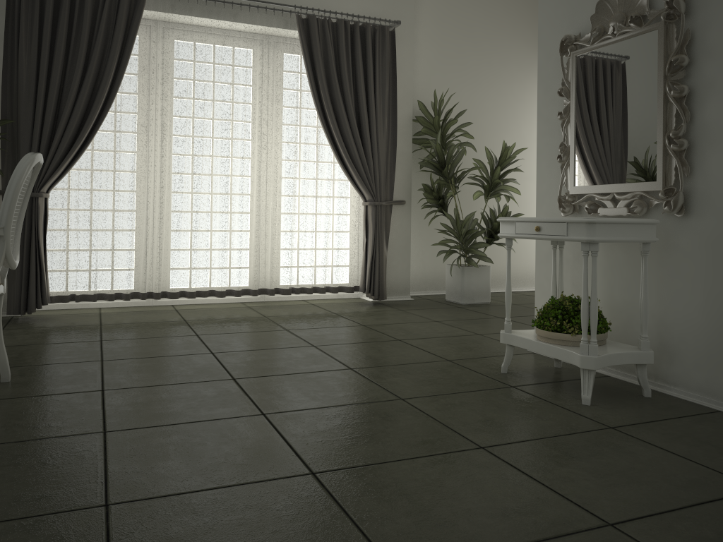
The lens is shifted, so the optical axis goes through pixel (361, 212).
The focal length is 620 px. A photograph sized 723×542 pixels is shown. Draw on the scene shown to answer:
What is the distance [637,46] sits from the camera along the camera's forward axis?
301cm

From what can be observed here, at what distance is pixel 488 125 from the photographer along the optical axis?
687cm

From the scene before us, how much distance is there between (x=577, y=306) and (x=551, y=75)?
146cm

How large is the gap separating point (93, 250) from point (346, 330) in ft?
7.13

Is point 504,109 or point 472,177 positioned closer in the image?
point 472,177

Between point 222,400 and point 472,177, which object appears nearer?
point 222,400

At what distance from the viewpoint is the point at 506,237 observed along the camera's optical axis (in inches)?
126

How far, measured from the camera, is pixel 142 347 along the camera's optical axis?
12.2 ft

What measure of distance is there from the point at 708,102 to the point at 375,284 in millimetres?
3397

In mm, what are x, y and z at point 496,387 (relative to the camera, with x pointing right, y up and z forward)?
(635, -826, 2929)

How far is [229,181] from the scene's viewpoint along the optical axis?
211 inches

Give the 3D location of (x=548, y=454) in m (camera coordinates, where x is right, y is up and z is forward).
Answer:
(0.63, -0.82, 2.09)

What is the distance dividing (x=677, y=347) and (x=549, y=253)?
3.15 ft

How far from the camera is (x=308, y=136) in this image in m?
5.71

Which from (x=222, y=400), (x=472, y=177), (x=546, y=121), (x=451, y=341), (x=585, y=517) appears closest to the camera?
(x=585, y=517)

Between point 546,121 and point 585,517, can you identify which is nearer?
point 585,517

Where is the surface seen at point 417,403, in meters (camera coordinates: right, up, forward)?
(0.24, -0.82, 2.66)

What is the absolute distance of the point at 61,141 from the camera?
4.66 m

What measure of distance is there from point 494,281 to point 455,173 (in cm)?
172

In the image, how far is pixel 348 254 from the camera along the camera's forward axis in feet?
19.1

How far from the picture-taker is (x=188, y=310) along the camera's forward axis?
17.0 feet

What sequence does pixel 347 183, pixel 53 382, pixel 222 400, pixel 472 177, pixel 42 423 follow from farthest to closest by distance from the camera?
1. pixel 472 177
2. pixel 347 183
3. pixel 53 382
4. pixel 222 400
5. pixel 42 423

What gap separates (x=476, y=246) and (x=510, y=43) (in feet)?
8.55
